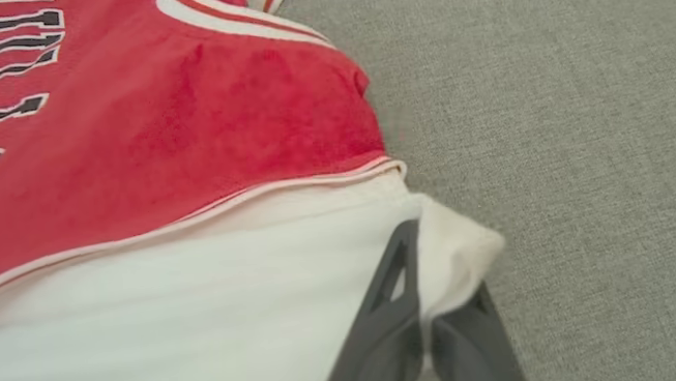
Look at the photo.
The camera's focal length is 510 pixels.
I'd like the distance from the camera to point x=394, y=175. Reply in plain English. Roughly 7.7 inches.
Depth of point x=20, y=136 from the viewer? Reply in plain English. Point x=20, y=136 sits about 9.6 inches away.
Which one is closer to the lens, point x=134, y=46 or point x=640, y=36, in this image? Reply in plain English. Going with point x=640, y=36.
Give me the depth of point x=186, y=242. Reply in plain English. It's 7.6 inches away.
